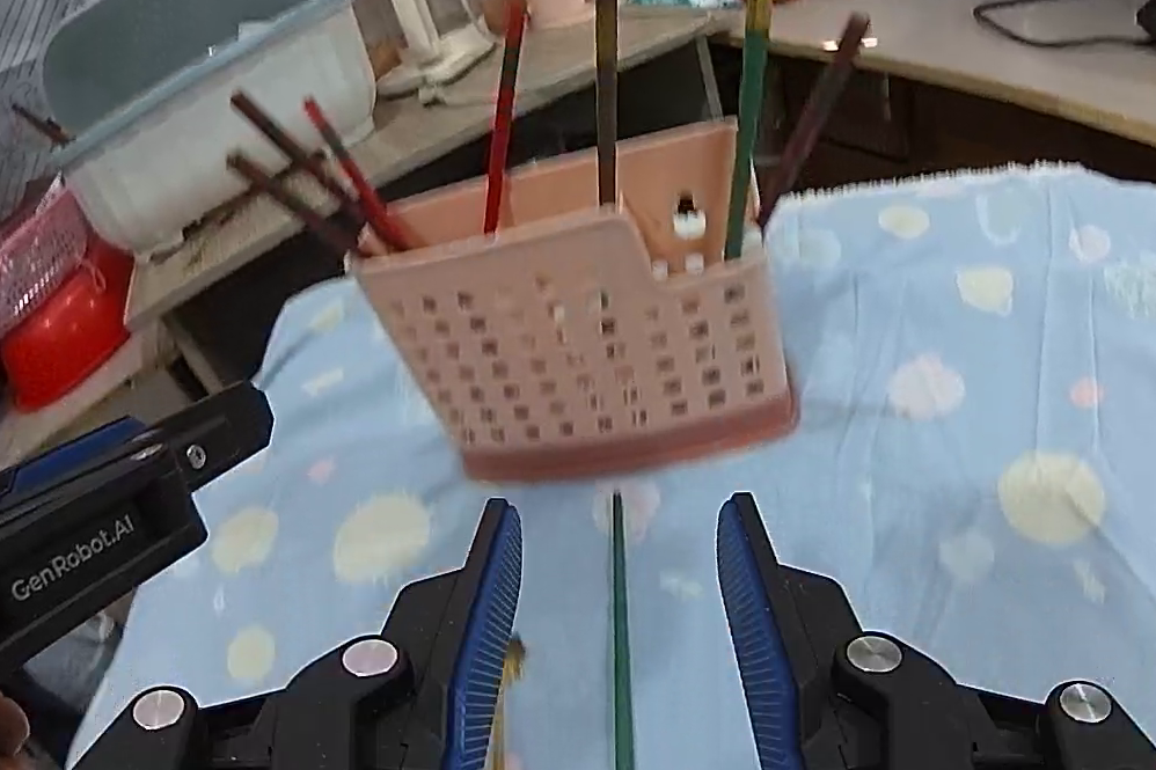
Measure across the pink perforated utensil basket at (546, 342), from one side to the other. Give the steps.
True size ≈ 16.2 cm
Edge pixels: (536, 163), (610, 472)
Size in the image = sqrt((610 - 536)^2 + (472 - 163)^2) = 318 px
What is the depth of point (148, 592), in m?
0.38
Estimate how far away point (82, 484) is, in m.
0.10
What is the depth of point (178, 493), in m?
0.12
